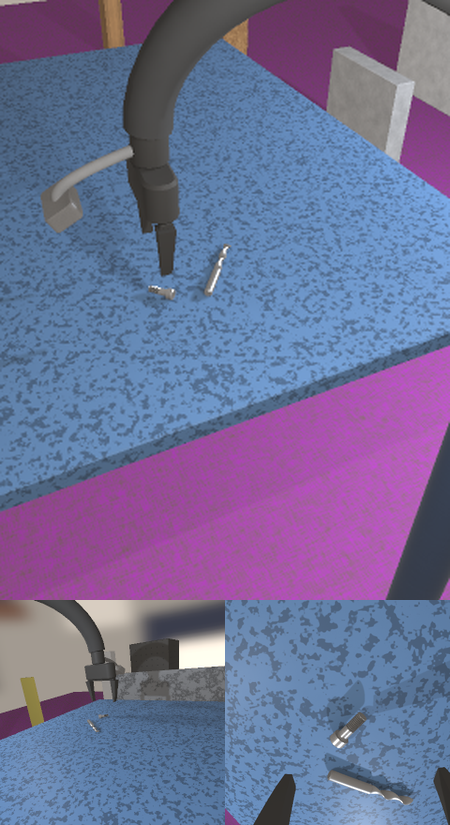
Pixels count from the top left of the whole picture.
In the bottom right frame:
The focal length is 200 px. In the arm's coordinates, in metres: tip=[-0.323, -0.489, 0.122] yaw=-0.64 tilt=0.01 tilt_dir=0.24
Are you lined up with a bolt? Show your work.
Bolt: at (349, 729)
Where the gripper would land: (360, 723)
Error right in the image: about -0.010 m
Error up in the image: about 0.003 m
Image right, in the arm's axes = (cos(yaw), sin(yaw)) = (cos(-0.64), sin(-0.64)) = (0.802, -0.597)
Image up, in the arm's axes = (-sin(yaw), cos(yaw)) = (0.597, 0.802)
Move = error right * image right + error up * image up = -0.010 * (0.802, -0.597) + 0.003 * (0.597, 0.802) = (-0.006, 0.008) m
Goal = tip + move = (-0.323, -0.489) + (-0.006, 0.008) = (-0.329, -0.481) m
Length of the move = sqrt((-0.006)^2 + 0.008^2) = 0.010 m
Lined up (within 0.02 m)? 0.010 < 0.02, so yes
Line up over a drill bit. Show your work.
Drill bit: at (365, 787)
Where the gripper would land: (360, 723)
Error right in the image: about 0.007 m
Error up in the image: about -0.080 m
Image right, in the arm's axes = (cos(yaw), sin(yaw)) = (cos(-0.64), sin(-0.64)) = (0.802, -0.597)
Image up, in the arm's axes = (-sin(yaw), cos(yaw)) = (0.597, 0.802)
Move = error right * image right + error up * image up = 0.007 * (0.802, -0.597) + (-0.080) * (0.597, 0.802) = (-0.042, -0.068) m
Goal = tip + move = (-0.323, -0.489) + (-0.042, -0.068) = (-0.365, -0.557) m
Length of the move = sqrt((-0.042)^2 + (-0.068)^2) = 0.080 m
Lined up before moving (within 0.02 m)? 0.080 >= 0.02, so no
